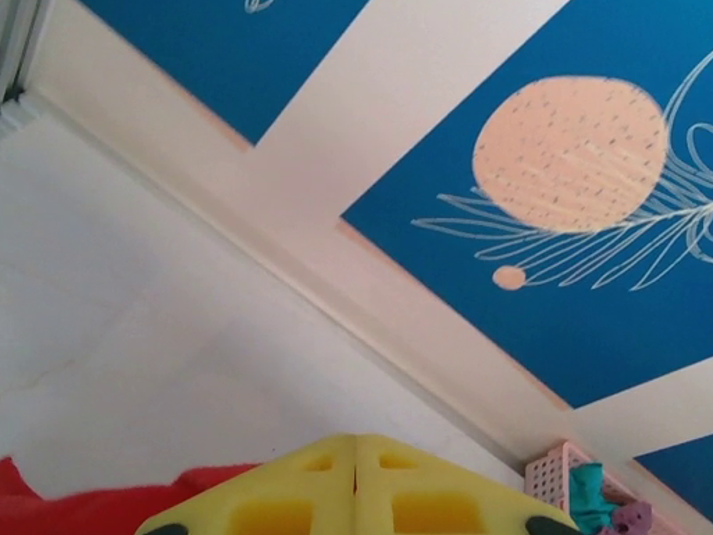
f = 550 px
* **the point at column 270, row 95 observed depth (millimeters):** 558
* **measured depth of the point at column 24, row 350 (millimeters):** 473
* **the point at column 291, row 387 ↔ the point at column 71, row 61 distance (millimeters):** 439
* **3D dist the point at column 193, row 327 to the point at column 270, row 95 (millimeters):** 259
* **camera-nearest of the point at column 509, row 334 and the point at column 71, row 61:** point at column 71, row 61
